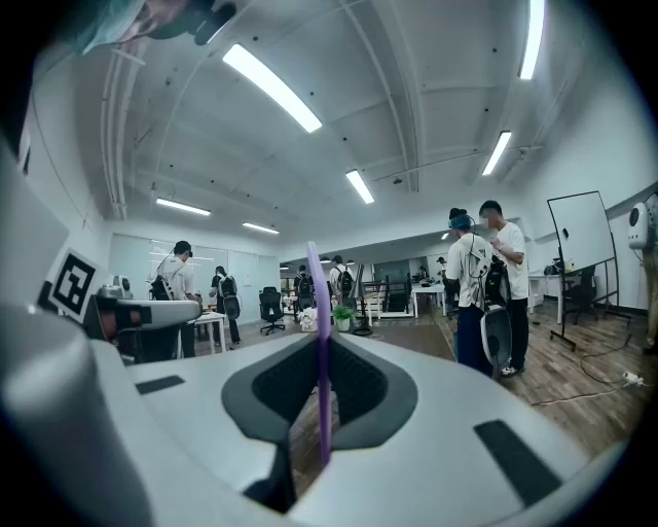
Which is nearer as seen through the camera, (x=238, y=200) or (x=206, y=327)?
(x=206, y=327)

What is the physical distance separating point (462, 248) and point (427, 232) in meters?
3.042

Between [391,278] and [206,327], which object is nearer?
[206,327]

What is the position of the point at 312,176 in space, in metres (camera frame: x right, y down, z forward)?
(-0.414, -2.037, 3.474)

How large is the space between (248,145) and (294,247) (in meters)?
3.834

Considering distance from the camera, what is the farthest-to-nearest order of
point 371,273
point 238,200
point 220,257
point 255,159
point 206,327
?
point 371,273 → point 220,257 → point 238,200 → point 206,327 → point 255,159

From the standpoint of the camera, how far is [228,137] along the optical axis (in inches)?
81.79

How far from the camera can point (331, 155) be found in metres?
2.837

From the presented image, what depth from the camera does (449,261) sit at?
107.8 centimetres

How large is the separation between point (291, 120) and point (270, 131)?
429 mm

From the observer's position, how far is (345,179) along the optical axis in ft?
11.792

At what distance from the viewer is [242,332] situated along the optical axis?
345.7 centimetres

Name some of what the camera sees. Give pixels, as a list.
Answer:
- straw (321, 339)

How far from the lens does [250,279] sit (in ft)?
16.162

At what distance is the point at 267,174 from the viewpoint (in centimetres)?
325.0

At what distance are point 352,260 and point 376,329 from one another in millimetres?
4818

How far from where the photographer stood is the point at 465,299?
0.981m

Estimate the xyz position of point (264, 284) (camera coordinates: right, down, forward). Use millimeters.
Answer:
(-2309, 851, 5298)
